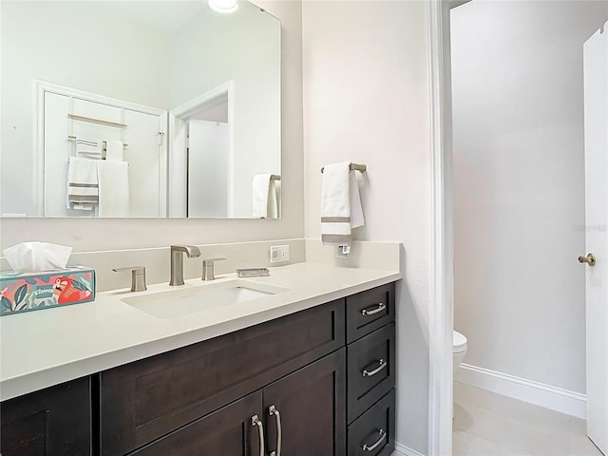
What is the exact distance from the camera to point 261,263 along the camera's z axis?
1.60 metres

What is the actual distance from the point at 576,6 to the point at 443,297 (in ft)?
6.14

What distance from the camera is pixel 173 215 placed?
1292 mm

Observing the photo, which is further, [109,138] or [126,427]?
[109,138]

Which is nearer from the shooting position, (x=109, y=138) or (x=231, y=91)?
(x=109, y=138)

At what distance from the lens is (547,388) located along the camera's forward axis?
195 cm

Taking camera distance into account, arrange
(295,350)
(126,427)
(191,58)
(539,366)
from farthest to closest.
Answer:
(539,366)
(191,58)
(295,350)
(126,427)

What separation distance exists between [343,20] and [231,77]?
673 mm

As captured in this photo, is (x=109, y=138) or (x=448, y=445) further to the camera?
(x=448, y=445)

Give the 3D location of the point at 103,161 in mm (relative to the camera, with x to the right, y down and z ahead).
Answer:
(-687, -226, 1124)

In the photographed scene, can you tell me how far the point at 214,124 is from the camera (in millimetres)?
1438

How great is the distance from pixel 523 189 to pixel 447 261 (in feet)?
3.39

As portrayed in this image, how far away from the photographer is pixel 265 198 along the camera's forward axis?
167cm

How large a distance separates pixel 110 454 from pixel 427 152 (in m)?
1.41

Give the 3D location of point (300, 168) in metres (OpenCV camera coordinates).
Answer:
(-0.02, -0.34, 1.87)

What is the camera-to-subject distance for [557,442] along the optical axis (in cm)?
165

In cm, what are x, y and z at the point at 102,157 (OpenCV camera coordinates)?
(-69, -24, 112)

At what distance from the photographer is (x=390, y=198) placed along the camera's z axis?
5.05 ft

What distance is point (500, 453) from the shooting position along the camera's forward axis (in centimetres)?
157

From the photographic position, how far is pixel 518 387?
6.71 ft

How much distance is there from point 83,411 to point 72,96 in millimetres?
965

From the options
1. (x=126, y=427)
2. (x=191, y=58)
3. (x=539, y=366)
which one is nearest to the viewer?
(x=126, y=427)

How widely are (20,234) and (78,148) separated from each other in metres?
0.31
